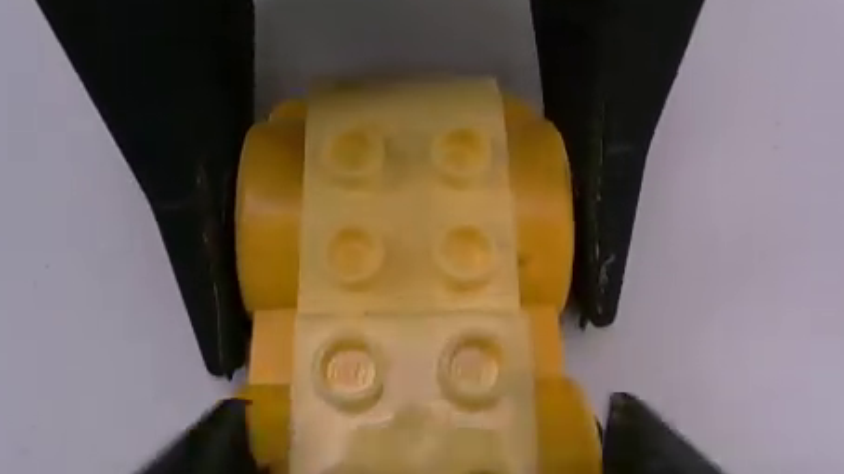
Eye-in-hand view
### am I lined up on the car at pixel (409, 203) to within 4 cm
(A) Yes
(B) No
A

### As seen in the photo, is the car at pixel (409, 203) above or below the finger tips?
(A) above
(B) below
A

